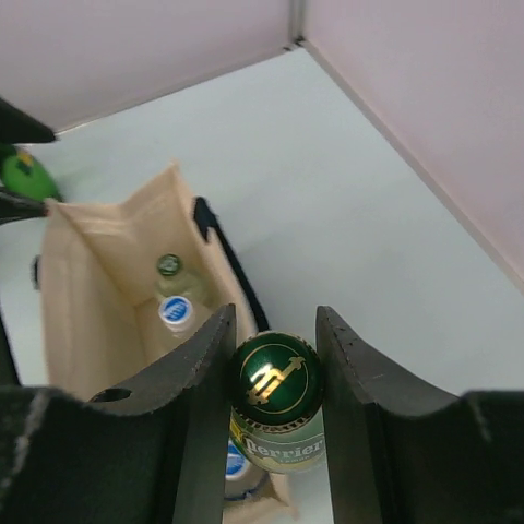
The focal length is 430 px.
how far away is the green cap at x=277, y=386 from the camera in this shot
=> 11.4 cm
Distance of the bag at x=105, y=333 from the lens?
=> 46.8 cm
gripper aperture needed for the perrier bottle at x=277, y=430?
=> 2.4 cm
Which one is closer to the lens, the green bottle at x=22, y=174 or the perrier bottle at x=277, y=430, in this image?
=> the perrier bottle
